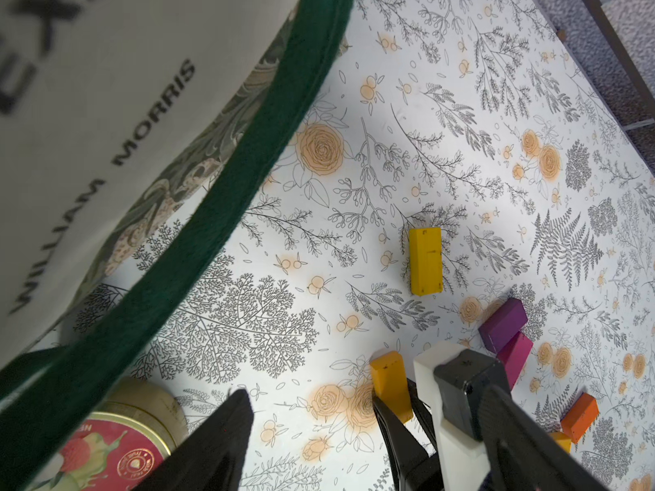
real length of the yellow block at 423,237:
58 millimetres.
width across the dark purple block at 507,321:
32 millimetres.
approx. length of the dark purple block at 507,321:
62 millimetres.
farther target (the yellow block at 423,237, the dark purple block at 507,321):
The dark purple block.
